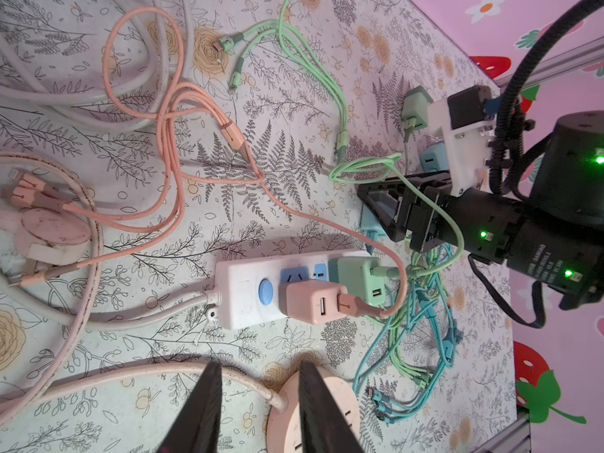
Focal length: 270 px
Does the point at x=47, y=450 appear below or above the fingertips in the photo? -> below
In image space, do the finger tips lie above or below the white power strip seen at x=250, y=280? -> below
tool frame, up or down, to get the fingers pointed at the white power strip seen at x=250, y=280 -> down
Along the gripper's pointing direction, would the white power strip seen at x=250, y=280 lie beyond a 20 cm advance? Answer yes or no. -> no
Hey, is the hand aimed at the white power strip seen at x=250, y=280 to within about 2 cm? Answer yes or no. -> no
